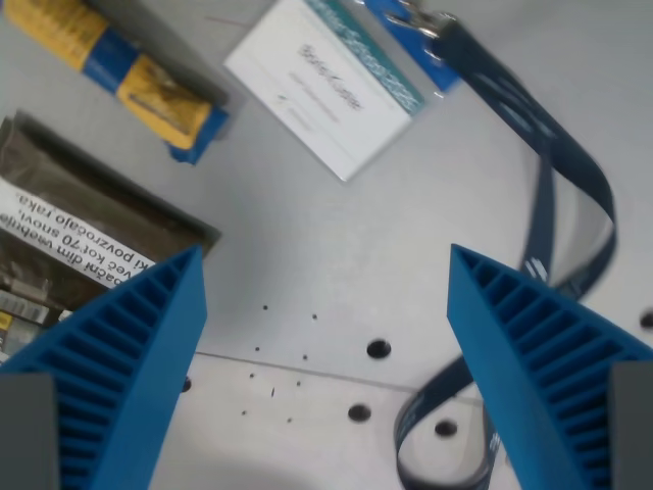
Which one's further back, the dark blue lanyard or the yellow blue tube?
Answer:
the dark blue lanyard
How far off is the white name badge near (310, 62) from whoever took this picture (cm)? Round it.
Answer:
approx. 37 centimeters
